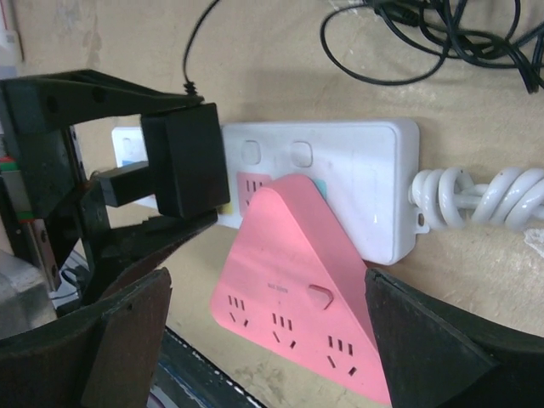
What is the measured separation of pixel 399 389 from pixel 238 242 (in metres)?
0.145

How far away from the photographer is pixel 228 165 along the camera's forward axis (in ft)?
0.882

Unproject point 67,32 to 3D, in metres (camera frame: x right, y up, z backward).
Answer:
(-0.252, 0.211, -0.454)

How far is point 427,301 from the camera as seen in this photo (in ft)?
0.329

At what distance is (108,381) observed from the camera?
0.087m

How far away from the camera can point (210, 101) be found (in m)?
0.311

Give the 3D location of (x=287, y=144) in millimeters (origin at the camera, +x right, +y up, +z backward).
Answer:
(10, 36, -228)

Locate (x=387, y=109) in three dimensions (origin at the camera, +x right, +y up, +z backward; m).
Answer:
(0.066, 0.055, -0.213)

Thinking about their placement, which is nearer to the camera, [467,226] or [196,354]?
[467,226]

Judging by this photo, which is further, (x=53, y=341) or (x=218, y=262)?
(x=218, y=262)

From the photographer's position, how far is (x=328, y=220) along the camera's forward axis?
207 mm

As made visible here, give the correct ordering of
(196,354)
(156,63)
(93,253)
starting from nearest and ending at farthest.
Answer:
(93,253)
(156,63)
(196,354)

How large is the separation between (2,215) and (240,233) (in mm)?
122

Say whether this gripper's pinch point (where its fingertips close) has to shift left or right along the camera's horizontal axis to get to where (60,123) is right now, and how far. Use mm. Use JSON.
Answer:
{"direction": "left", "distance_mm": 92}

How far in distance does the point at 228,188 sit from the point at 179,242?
0.053m

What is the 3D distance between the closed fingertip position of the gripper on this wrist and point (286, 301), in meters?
0.079

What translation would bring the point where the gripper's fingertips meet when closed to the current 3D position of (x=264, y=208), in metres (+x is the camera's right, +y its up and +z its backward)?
(-0.002, 0.026, -0.062)

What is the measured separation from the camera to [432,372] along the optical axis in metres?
0.085

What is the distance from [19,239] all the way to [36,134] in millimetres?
49

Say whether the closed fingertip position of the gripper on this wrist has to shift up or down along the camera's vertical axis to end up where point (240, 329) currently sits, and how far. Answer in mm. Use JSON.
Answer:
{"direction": "down", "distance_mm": 62}

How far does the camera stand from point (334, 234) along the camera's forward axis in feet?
0.672

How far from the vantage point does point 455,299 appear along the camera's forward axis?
0.695ft

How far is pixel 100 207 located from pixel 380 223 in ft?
0.590

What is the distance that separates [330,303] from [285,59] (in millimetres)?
163

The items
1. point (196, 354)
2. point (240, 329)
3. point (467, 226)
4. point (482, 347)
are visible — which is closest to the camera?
point (482, 347)

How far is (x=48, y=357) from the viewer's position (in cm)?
6.4

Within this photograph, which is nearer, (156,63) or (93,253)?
(93,253)
